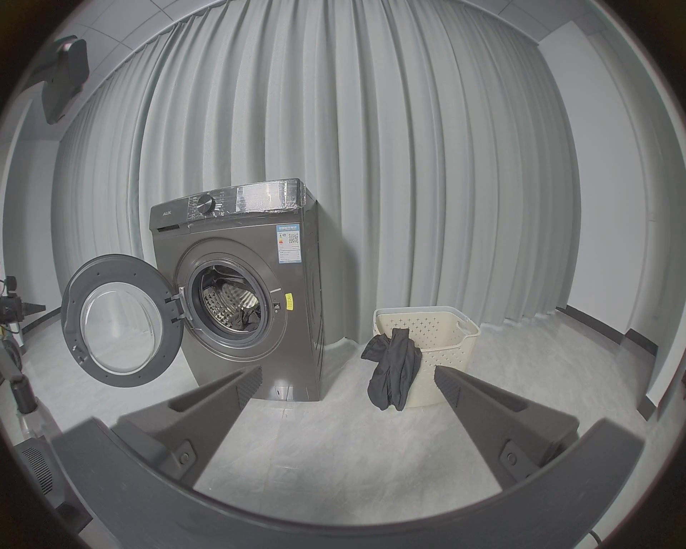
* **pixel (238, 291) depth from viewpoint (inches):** 34.1
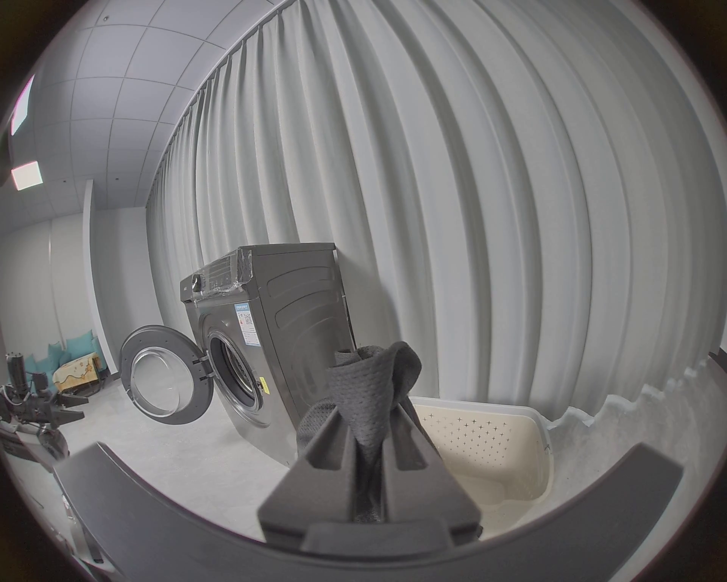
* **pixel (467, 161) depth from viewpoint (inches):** 20.2
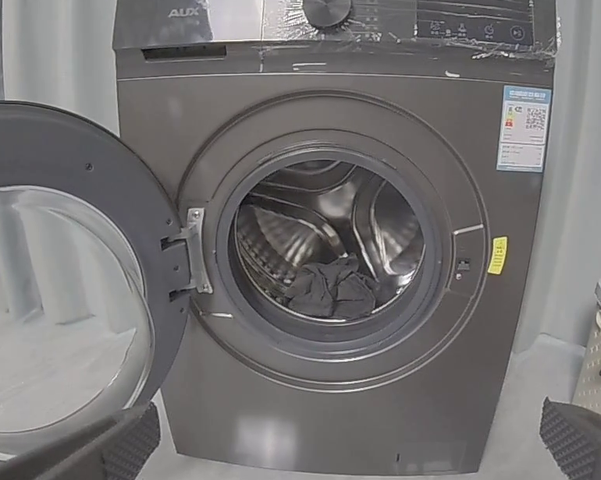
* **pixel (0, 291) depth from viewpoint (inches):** 47.6
